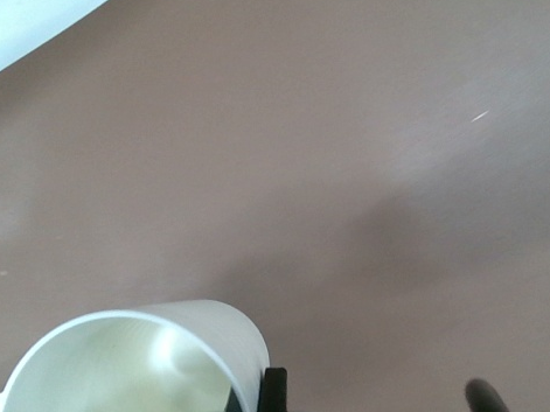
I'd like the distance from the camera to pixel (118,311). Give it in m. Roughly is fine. 0.15 meters
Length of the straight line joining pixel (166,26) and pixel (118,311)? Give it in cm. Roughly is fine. 25 centimeters
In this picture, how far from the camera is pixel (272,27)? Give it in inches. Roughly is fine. 12 inches
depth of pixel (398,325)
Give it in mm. 295 millimeters
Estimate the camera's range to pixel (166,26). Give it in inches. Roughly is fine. 13 inches
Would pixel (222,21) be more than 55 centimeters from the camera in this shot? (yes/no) no
